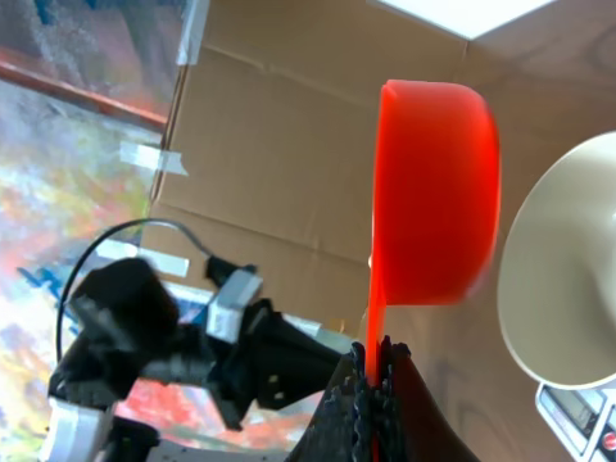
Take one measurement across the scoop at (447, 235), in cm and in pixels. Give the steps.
True size: about 2.6 cm
Edges: (374, 231), (494, 238)
Apparent size = sqrt((494 - 374)^2 + (238 - 231)^2) = 120 px
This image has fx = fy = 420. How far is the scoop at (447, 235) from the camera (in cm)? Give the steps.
Distance = focal length * true size / apparent size = 420 * 2.6 / 120 = 9.1 cm
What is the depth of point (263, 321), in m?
0.361
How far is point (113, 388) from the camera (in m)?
0.365
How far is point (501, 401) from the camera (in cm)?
46.0
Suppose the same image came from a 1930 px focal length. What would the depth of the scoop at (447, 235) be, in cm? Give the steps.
Distance = focal length * true size / apparent size = 1930 * 2.6 / 120 = 41.8 cm
